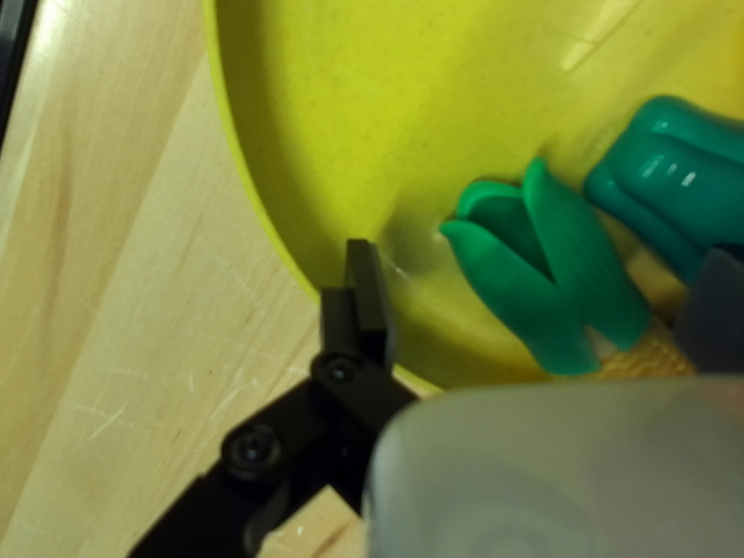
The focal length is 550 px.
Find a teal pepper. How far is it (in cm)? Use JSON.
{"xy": [706, 180], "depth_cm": 13.9}
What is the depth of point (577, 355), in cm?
15.1
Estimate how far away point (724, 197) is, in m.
0.138
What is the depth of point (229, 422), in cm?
22.1
